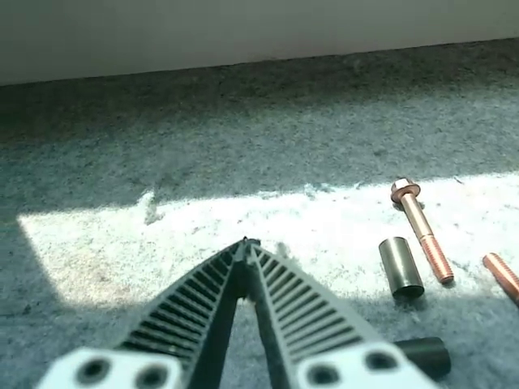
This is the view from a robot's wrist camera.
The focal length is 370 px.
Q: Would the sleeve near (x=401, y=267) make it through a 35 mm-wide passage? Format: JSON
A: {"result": true}
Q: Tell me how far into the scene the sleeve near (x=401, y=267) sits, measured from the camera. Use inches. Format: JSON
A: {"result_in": 8}
